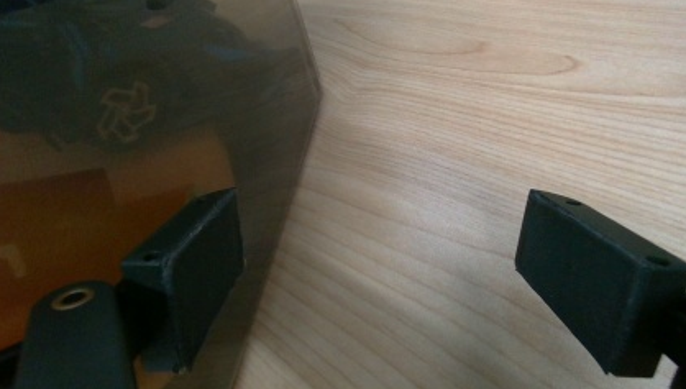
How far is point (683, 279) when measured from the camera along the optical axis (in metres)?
0.062

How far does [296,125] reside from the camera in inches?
6.81

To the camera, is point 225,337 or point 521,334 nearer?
point 521,334

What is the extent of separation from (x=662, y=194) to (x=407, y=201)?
8.5 centimetres

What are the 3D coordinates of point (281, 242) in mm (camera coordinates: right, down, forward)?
(-26, 20, 151)

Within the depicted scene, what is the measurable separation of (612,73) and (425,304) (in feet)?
0.410

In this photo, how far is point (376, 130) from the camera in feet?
0.552

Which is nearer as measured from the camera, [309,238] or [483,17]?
[309,238]

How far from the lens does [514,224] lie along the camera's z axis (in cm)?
12.7

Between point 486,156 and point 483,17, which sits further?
point 483,17

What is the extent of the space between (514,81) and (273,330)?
148 mm

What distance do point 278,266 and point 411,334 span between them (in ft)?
0.192

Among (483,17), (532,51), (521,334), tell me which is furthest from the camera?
(483,17)

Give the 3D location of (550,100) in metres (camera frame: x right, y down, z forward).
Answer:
(0.088, -0.040, 0.149)

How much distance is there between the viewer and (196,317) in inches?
2.88

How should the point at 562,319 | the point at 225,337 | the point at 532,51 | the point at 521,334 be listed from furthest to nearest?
1. the point at 532,51
2. the point at 225,337
3. the point at 521,334
4. the point at 562,319

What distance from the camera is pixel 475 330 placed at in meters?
0.113

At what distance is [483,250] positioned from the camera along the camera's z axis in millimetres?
125

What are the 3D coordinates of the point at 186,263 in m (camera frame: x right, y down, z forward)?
(-0.031, 0.014, 0.070)

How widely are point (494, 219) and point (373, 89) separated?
92 millimetres

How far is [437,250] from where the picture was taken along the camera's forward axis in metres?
0.130

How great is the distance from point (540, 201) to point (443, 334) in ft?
0.176

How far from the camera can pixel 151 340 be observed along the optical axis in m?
0.067
